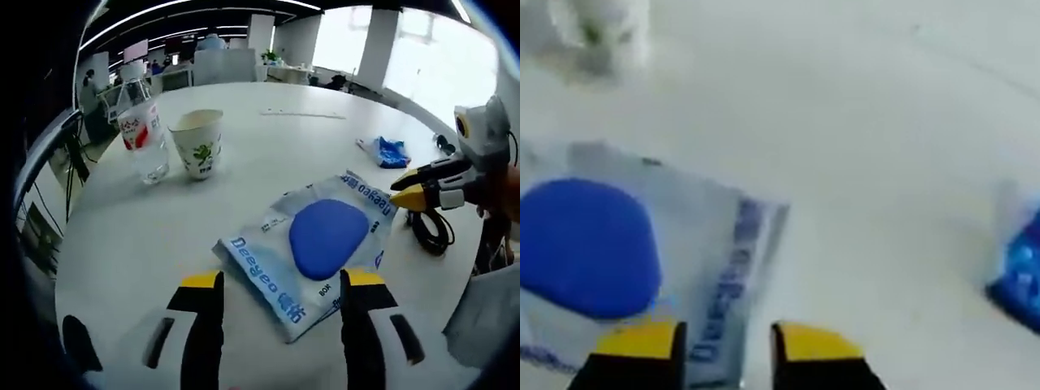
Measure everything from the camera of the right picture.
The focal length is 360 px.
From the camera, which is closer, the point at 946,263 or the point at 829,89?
the point at 946,263

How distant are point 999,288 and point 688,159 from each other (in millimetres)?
202

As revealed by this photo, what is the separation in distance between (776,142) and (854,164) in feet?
0.175

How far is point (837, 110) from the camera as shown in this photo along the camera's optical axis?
0.859ft

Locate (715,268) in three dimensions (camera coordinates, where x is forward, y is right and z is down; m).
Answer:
(0.172, -0.031, 0.036)

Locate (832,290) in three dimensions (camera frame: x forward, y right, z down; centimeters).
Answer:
(17.6, 2.7, 4.8)

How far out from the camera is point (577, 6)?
0.219 metres

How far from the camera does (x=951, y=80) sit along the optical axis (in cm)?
30.4

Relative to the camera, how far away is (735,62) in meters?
0.294

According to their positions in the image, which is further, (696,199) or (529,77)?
(529,77)

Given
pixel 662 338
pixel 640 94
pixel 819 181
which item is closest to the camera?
pixel 662 338

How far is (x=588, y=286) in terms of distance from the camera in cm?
15.2

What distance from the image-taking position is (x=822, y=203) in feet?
0.682

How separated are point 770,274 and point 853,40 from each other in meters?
0.259

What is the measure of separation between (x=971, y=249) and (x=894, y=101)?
0.135m

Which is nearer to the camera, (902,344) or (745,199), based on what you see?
(902,344)

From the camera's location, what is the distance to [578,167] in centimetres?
19.8

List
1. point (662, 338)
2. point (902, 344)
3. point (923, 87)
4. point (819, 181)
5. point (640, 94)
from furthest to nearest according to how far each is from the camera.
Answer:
point (923, 87), point (640, 94), point (819, 181), point (902, 344), point (662, 338)

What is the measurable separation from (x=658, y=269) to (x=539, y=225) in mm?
75

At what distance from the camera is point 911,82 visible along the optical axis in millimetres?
294

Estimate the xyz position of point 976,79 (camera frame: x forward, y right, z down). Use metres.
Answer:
(0.312, 0.201, -0.109)

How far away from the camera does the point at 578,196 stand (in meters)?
0.181

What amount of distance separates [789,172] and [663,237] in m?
0.085
